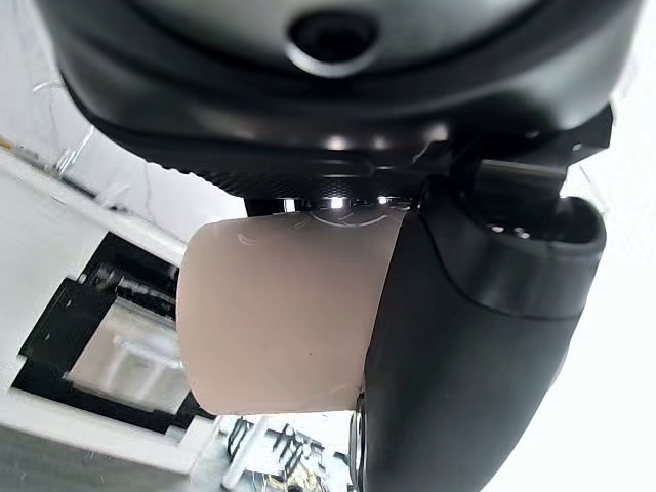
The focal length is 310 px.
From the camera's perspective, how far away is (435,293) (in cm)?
6.5

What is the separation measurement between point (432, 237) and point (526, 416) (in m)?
0.05

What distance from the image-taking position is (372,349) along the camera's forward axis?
8.4cm

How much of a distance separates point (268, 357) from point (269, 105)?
0.07m

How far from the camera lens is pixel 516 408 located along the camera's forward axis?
0.224 ft

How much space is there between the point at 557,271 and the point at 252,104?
6.0cm

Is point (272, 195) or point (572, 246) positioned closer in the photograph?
point (572, 246)

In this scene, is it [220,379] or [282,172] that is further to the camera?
[220,379]

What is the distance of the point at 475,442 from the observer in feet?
0.24

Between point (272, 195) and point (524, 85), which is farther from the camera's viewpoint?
point (272, 195)

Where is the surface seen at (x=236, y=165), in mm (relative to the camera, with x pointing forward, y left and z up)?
(60, 20, 18)

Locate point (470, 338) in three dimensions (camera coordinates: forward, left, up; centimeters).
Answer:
(6.3, -2.6, -1.6)

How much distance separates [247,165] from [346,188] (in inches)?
1.14

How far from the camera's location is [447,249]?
6.1 cm

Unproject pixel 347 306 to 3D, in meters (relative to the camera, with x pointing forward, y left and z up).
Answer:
(0.087, -0.002, -0.014)

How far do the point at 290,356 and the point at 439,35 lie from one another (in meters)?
0.08

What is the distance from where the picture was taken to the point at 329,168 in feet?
0.20

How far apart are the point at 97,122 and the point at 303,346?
0.221 ft

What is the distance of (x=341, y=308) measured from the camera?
8.7 cm

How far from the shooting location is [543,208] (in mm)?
61

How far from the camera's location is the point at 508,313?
2.36 inches
